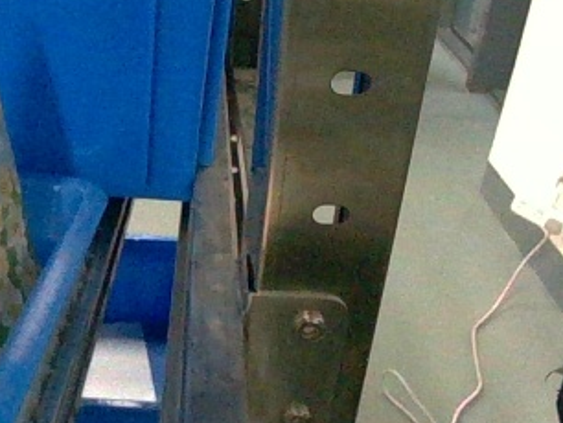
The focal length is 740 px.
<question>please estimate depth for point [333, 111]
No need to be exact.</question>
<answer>25 centimetres</answer>
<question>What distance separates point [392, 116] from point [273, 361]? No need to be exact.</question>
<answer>11 centimetres</answer>
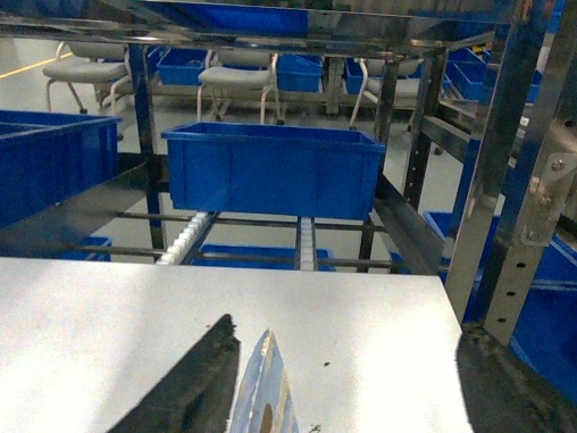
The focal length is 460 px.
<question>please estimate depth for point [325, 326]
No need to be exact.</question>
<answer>50 centimetres</answer>
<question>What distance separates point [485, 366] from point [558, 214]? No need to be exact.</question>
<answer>58 centimetres</answer>
